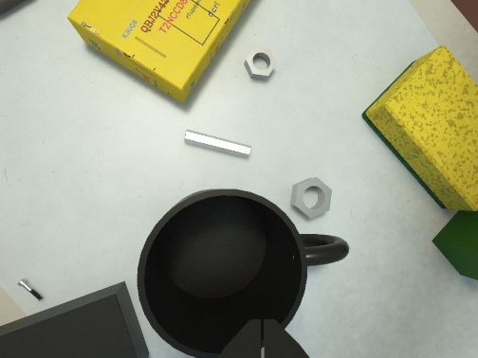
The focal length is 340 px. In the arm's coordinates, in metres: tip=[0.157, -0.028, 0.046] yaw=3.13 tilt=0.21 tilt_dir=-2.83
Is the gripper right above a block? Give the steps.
Block: at (68, 355)
Spot straight below the gripper: (226, 257)
Error right in the picture ≈ -0.092 m
Error up in the picture ≈ -0.043 m
Picture right, in the arm's axes = (cos(yaw), sin(yaw)) = (cos(3.13), sin(3.13)) = (-1.000, 0.012)
Picture up, in the arm's axes = (-sin(yaw), cos(yaw)) = (-0.012, -1.000)
Move = error right × picture right + error up × picture up = -0.092 × (-1.000, 0.012) + (-0.043) × (-0.012, -1.000) = (0.093, 0.042) m
New position = tip + move = (0.157, -0.028) + (0.093, 0.042) = (0.250, 0.014) m
Length of the move = √(0.093² + 0.042²) = 0.102 m
Lined up (within 0.02 m)? 0.102 ≥ 0.02, so no
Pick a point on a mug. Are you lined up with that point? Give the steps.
Mug: at (226, 269)
Spot straight below the gripper: (226, 257)
Error right in the picture ≈ -0.001 m
Error up in the picture ≈ -0.008 m
Picture right, in the arm's axes = (cos(yaw), sin(yaw)) = (cos(3.13), sin(3.13)) = (-1.000, 0.012)
Picture up, in the arm's axes = (-sin(yaw), cos(yaw)) = (-0.012, -1.000)
Move = error right × picture right + error up × picture up = -0.001 × (-1.000, 0.012) + (-0.008) × (-0.012, -1.000) = (0.001, 0.008) m
New position = tip + move = (0.157, -0.028) + (0.001, 0.008) = (0.158, -0.020) m
Length of the move = √(0.001² + 0.008²) = 0.008 m
Lined up (within 0.02 m)? 0.008 < 0.02, so yes
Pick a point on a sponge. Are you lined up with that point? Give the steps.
Sponge: at (446, 132)
Spot straight below the gripper: (226, 257)
Error right in the picture ≈ 0.153 m
Error up in the picture ≈ 0.084 m
Picture right, in the arm's axes = (cos(yaw), sin(yaw)) = (cos(3.13), sin(3.13)) = (-1.000, 0.012)
Picture up, in the arm's axes = (-sin(yaw), cos(yaw)) = (-0.012, -1.000)
Move = error right × picture right + error up × picture up = 0.153 × (-1.000, 0.012) + 0.084 × (-0.012, -1.000) = (-0.154, -0.082) m
New position = tip + move = (0.157, -0.028) + (-0.154, -0.082) = (0.003, -0.110) m
Length of the move = √((-0.154)² + (-0.082)²) = 0.174 m
Lined up (within 0.02 m)? 0.174 ≥ 0.02, so no
